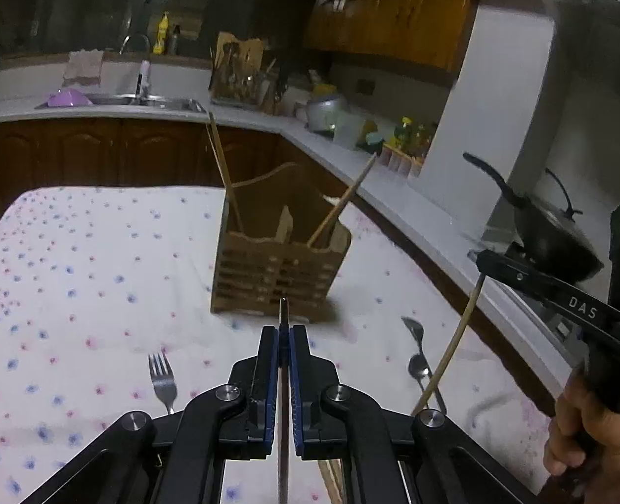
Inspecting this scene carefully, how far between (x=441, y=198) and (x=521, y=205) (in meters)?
0.379

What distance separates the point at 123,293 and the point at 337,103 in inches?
53.35

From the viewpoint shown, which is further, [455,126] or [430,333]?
[455,126]

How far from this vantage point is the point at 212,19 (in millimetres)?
1398

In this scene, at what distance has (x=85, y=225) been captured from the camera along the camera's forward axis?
0.406m

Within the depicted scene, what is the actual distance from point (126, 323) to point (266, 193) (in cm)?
22.8

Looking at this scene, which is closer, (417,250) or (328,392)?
(328,392)

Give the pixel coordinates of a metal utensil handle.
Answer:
(284, 467)

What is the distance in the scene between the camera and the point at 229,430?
63 millimetres

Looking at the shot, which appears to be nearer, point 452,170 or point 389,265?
point 389,265

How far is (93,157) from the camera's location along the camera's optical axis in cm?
100.9

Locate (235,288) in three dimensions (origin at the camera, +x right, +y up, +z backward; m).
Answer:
(-0.088, -0.043, -0.354)

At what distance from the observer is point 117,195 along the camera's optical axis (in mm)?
508

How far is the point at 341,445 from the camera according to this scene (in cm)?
6.1

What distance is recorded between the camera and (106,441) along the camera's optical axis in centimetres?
4.5

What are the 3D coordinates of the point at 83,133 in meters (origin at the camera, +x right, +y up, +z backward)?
(-0.913, 0.499, -0.931)

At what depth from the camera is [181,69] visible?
139.0 centimetres

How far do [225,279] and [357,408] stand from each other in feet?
0.974
